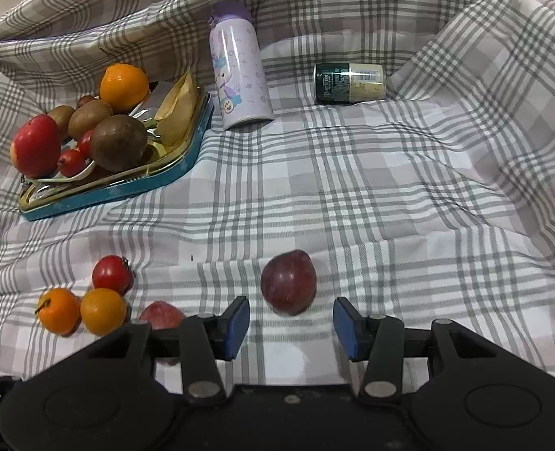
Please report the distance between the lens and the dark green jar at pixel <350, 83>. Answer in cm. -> Approx. 36.0cm.
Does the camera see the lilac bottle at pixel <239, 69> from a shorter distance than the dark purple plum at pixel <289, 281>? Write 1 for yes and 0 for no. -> 0
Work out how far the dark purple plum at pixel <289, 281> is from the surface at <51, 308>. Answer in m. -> Approx. 0.209m.
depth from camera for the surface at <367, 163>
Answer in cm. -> Approx. 29.4cm.
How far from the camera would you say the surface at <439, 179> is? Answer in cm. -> Approx. 26.5cm.
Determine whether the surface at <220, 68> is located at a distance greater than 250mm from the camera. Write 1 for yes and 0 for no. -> 1
